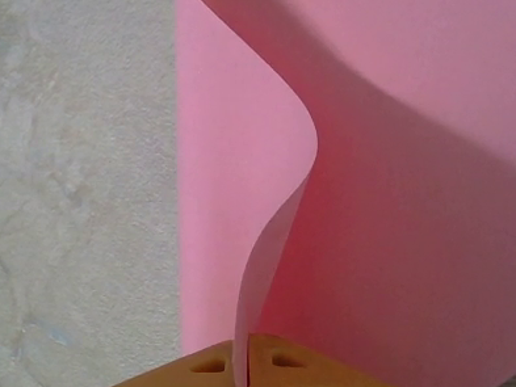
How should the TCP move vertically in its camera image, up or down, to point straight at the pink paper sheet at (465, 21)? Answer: Up
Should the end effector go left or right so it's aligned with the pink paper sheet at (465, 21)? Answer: Right
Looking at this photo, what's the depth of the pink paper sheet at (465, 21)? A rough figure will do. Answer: ~8 cm
